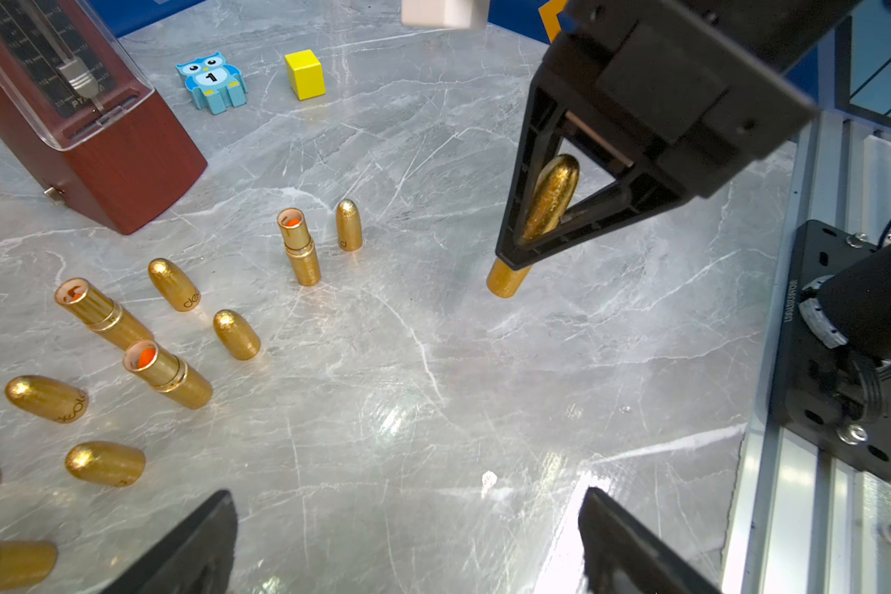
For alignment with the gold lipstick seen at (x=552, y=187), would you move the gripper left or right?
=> Right
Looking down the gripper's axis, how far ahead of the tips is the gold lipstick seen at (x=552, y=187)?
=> Around 97 mm
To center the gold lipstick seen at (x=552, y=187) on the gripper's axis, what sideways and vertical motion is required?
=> Right 62 mm and up 62 mm
